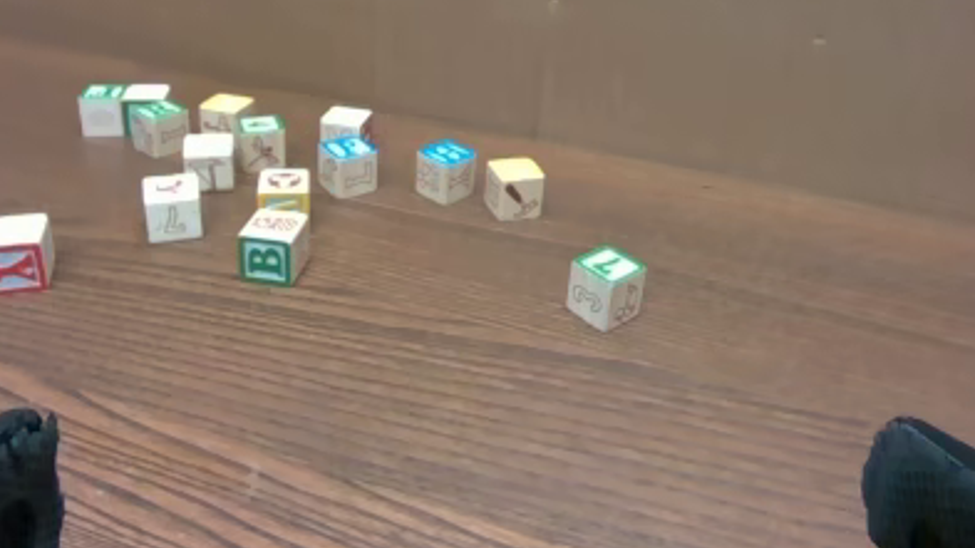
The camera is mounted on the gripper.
Tallying items from right to left across the image, does the wooden cube seen at (276, 236) get tallied before the small cube seen at (18, 236)?
A: yes
B: no
A
If I'm looking into the lens and want the small cube seen at (18, 236) moved next to the teal-faced cube seen at (447, 162), do I move it to my left or right?
A: left
B: right
A
If you stood in front of the camera facing into its lens, which hand would be on the side of the wooden cube seen at (276, 236): right or left?
A: right
B: left
A
